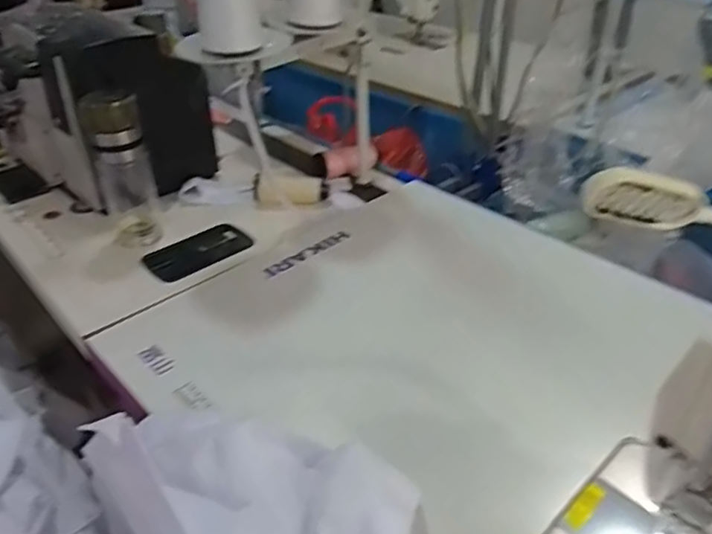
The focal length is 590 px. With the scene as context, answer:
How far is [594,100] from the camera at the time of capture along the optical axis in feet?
3.742

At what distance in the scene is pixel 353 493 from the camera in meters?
0.442

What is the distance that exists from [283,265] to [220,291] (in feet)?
0.286

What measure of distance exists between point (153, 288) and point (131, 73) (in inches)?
11.31

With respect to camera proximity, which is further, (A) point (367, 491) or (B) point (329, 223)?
(B) point (329, 223)

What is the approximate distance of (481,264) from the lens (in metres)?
0.713

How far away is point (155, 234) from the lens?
2.691 feet

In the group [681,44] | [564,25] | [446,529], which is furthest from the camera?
[681,44]

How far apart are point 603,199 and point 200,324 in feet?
1.508

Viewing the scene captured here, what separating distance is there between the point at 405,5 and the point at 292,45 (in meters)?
1.004

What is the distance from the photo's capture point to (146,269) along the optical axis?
767 mm

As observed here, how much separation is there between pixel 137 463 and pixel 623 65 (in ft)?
4.562

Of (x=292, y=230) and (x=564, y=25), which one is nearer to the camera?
(x=292, y=230)

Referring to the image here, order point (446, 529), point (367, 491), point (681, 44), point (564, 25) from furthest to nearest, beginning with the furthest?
1. point (681, 44)
2. point (564, 25)
3. point (446, 529)
4. point (367, 491)

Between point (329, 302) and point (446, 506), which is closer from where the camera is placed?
point (446, 506)

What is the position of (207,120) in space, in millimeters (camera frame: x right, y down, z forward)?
(-229, -224, 907)

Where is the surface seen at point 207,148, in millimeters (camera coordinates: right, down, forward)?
(-234, -187, 931)

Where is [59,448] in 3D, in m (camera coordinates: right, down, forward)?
(-0.355, 0.217, 0.703)

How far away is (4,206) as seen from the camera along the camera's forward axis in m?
0.917

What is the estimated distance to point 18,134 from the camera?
98.0cm

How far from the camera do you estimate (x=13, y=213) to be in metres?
0.896

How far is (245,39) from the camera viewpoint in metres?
0.686

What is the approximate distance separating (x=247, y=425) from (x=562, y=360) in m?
0.334
